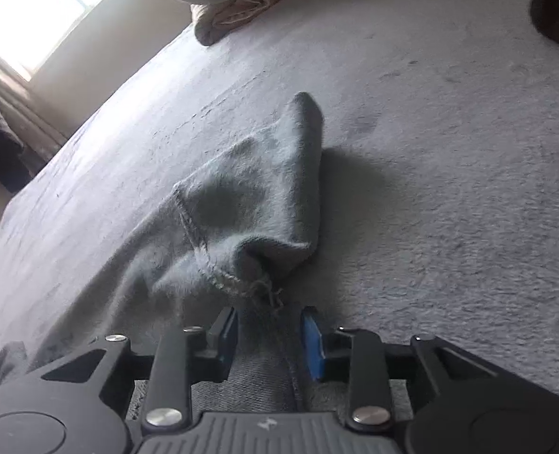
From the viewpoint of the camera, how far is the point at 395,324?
0.136m

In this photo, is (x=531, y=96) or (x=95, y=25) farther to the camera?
(x=95, y=25)

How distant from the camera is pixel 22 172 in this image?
199.5 cm

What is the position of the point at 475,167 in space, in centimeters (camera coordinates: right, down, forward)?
(9.7, -3.0, 15.4)

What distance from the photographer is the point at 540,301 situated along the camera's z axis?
10.3cm

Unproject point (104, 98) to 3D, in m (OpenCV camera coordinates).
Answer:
(-1.256, -0.932, 2.201)

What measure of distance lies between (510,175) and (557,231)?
0.125 ft

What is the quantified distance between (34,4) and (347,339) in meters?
2.866

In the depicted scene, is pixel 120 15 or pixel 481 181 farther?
pixel 120 15

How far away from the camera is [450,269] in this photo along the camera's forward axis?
0.135m

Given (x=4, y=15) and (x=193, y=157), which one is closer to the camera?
(x=193, y=157)

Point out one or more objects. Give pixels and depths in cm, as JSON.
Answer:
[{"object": "sweater", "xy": [253, 201], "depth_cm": 19.0}]

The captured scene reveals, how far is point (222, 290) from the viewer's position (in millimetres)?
161

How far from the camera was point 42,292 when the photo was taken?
42.4 cm

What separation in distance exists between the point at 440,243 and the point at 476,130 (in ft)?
0.237

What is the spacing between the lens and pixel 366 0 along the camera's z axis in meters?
0.354

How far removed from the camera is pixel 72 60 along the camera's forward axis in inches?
76.82

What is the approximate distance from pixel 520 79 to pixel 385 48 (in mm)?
132
